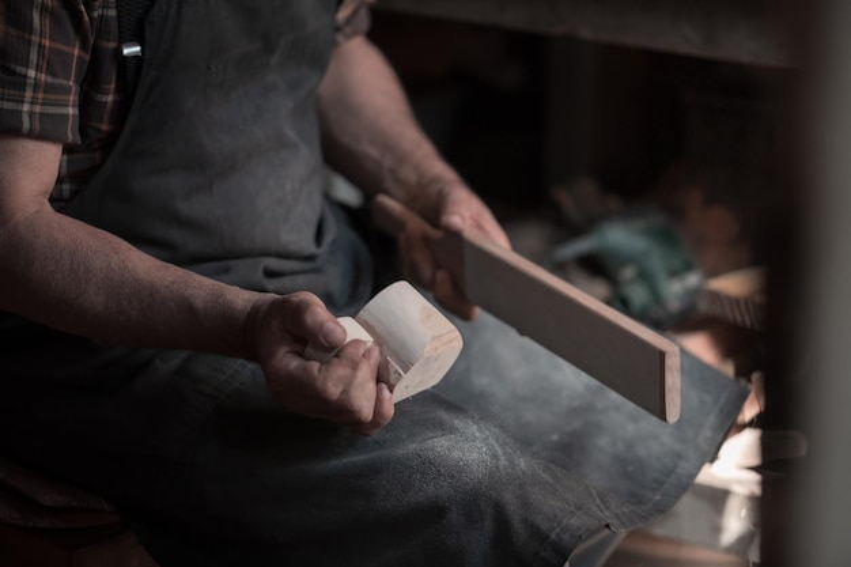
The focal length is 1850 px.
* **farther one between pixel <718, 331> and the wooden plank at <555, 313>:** pixel <718, 331>
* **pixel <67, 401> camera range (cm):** 174.0
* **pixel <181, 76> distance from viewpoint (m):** 1.730
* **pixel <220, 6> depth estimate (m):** 1.740
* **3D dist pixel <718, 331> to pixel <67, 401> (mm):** 993
